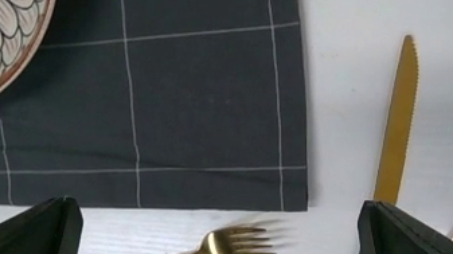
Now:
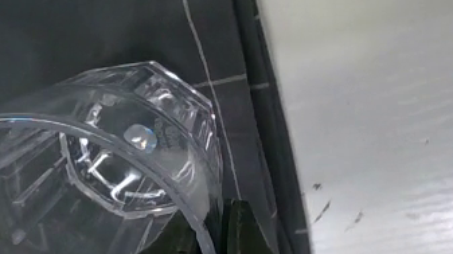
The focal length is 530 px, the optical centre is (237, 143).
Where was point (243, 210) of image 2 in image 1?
on the gripper
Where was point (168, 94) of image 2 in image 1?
out of view
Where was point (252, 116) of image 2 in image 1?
out of view
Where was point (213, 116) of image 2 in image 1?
out of view
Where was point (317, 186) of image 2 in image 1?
out of view
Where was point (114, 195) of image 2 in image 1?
out of view
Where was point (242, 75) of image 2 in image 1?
out of view
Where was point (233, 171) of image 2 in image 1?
out of view
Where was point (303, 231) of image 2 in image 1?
out of view
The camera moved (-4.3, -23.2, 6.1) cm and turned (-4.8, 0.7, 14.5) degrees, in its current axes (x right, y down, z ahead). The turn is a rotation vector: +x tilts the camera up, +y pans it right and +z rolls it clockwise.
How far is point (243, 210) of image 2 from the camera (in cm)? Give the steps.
Same point in image 1: it moves with the camera, so can't triangulate
Depth by eye ~ 13.4 cm
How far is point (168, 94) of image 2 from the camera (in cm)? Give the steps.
Same point in image 1: out of view, so can't triangulate
Depth by eye ~ 19.7 cm
